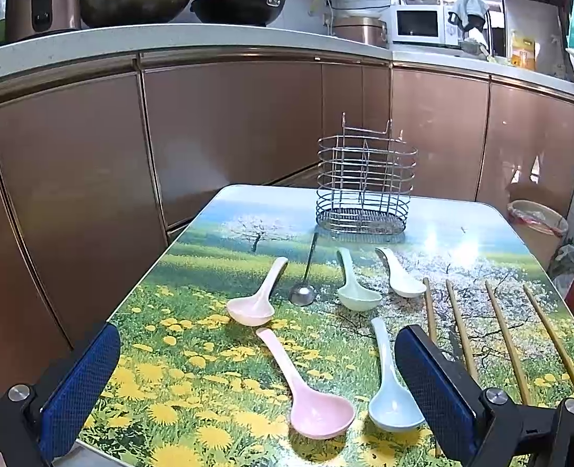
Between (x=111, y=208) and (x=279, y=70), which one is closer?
(x=111, y=208)

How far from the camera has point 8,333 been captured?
1.164 ft

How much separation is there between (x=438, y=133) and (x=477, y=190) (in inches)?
11.59

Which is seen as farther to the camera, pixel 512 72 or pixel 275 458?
pixel 512 72

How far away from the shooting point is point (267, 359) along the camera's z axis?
292 mm

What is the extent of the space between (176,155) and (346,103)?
660 mm

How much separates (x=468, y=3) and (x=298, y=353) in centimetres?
169.0

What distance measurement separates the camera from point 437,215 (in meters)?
0.559

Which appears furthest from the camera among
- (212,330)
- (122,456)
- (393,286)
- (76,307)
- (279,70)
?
(279,70)

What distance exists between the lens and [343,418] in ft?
0.702

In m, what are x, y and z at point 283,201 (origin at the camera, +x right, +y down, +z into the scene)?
(-0.006, -0.061, 0.612)

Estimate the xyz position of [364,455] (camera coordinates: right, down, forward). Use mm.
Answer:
(63, 169, 202)

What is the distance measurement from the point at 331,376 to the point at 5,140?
0.492 m

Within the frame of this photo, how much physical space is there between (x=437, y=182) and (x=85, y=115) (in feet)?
4.433

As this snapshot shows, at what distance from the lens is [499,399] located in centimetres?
6.7

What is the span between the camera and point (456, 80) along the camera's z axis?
42.49 inches

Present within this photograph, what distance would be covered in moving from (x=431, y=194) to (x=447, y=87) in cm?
49.0

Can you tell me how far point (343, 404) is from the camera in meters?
0.228

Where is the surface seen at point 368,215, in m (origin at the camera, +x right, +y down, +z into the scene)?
(0.136, -0.029, 0.532)

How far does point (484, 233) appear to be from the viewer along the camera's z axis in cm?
49.7

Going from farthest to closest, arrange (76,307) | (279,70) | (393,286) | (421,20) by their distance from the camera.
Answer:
(421,20), (279,70), (76,307), (393,286)

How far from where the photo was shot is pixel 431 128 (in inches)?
48.91

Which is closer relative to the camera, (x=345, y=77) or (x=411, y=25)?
(x=345, y=77)
